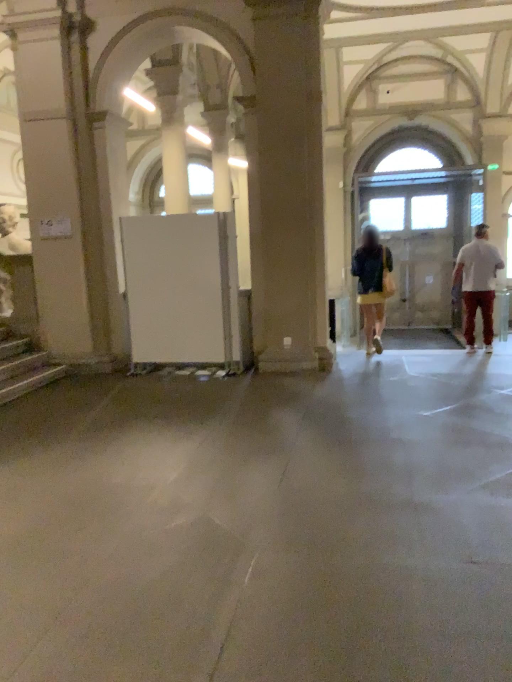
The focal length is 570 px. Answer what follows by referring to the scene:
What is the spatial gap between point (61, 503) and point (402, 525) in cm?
201

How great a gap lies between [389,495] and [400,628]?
120 cm

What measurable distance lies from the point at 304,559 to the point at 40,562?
1.30m

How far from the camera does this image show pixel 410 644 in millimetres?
2131

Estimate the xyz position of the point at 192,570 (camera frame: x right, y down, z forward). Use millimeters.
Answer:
(-307, 1093, 2688)

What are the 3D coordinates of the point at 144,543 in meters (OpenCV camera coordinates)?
(-0.59, 1.06, 2.95)

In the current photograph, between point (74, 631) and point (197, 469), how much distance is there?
5.57 ft

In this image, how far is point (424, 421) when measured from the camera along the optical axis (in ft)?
15.5

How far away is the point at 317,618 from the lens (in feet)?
7.56

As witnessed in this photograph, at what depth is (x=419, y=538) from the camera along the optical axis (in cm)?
288

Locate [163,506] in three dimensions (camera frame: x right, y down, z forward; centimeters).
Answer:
(-56, 99, 337)

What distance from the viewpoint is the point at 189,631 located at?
7.41ft

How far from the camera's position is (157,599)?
2.47 m

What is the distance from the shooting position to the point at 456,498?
3.30 m

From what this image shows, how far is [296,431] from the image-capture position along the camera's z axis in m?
4.65

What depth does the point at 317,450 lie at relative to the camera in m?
4.20
